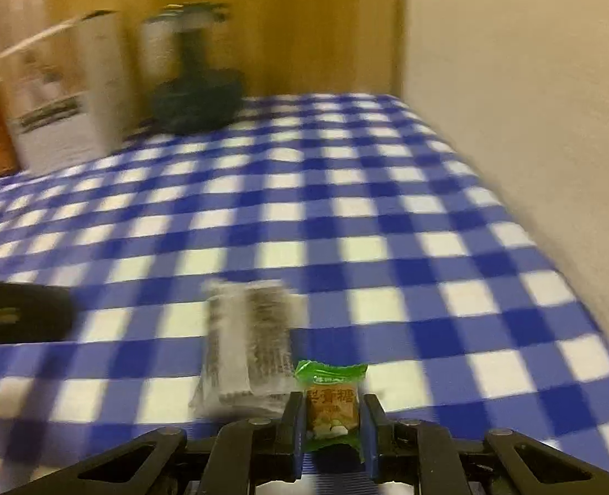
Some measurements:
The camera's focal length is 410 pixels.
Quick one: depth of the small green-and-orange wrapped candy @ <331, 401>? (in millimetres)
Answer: 133 millimetres
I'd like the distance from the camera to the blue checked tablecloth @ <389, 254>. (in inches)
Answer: 10.5 inches
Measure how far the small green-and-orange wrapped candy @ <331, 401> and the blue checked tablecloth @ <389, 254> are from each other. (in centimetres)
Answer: 14.8 centimetres
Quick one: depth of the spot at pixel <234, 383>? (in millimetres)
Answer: 164 millimetres
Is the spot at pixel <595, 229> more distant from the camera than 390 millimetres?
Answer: no
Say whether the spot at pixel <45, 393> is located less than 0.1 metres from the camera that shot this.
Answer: no
